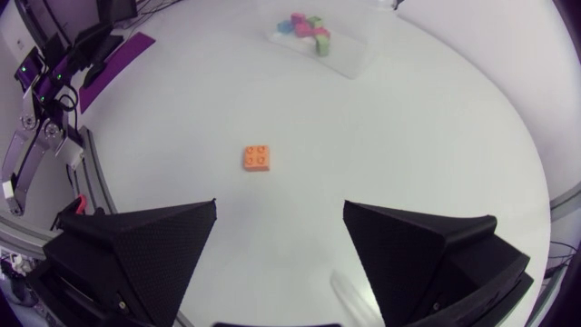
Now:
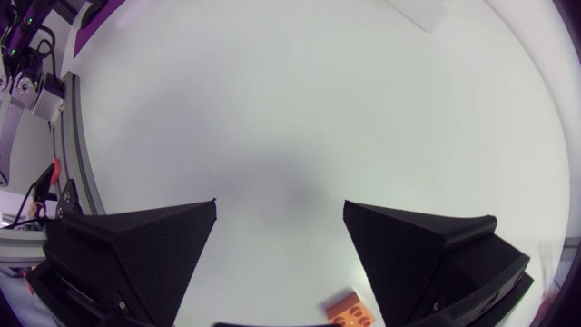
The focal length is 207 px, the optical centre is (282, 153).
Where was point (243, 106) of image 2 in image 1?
[227, 153]
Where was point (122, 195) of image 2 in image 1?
hidden
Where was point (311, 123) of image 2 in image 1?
[269, 159]
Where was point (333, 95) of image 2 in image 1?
[281, 140]
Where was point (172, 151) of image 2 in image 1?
[182, 184]
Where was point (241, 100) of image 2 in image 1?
[225, 149]
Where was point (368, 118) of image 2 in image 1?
[304, 150]
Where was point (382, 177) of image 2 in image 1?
[317, 184]
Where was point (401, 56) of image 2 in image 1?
[328, 104]
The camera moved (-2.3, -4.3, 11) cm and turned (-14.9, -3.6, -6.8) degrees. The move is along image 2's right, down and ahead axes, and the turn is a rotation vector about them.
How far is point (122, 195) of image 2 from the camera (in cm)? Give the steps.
In image 1: hidden, so can't triangulate
Depth by eye ≈ 18.5 cm
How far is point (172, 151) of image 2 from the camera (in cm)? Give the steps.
In image 1: (182, 184)
Lens distortion: too large to triangulate
Depth by eye ≈ 18.8 cm
